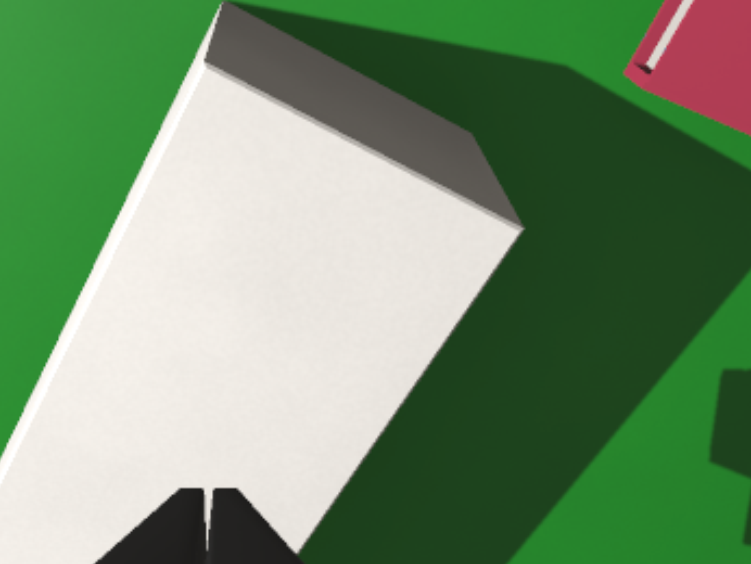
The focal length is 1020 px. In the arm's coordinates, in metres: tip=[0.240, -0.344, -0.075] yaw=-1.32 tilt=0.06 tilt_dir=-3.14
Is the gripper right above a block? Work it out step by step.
Block: at (239, 317)
Going straight down, the gripper lands at: (222, 429)
Error right in the image ≈ 0.003 m
Error up in the image ≈ 0.017 m
Image right, in the arm's axes = (cos(yaw), sin(yaw)) = (cos(-1.32), sin(-1.32)) = (0.248, -0.969)
Image up, in the arm's axes = (-sin(yaw), cos(yaw)) = (0.969, 0.248)
Move = error right × image right + error up × image up = 0.003 × (0.248, -0.969) + 0.017 × (0.969, 0.248) = (0.017, 0.001) m
New position = tip + move = (0.240, -0.344) + (0.017, 0.001) = (0.257, -0.343) m
Distance to move = √(0.017² + 0.001²) = 0.017 m
Lined up (within 0.02 m)? 0.017 < 0.02, so yes
